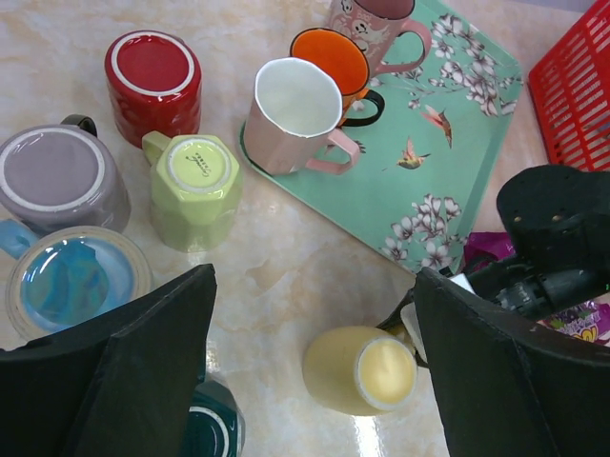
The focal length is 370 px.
Of two statements, 'the teal tray at x=414, y=214 is left of the centre' and 'the teal tray at x=414, y=214 is right of the centre', which is false, the second or the first? Answer: the first
Which direction, left or right as seen in the image, should the pink ghost-print mug at x=374, y=23 be nudged to get it farther from the black handle at x=81, y=121? Answer: right
If you read the image row by row starting at the bottom edge, which of the black handle at x=81, y=121 or the pink ghost-print mug at x=374, y=23 comes up first? Answer: the black handle
Drag the black handle at x=81, y=121 horizontally toward the nearest side edge of the frame. Which of its sides is at the front, right or left? Answer: left
Would packing the pink ghost-print mug at x=374, y=23 away shrink the tally of items right of the gripper in the camera's view? Answer: yes
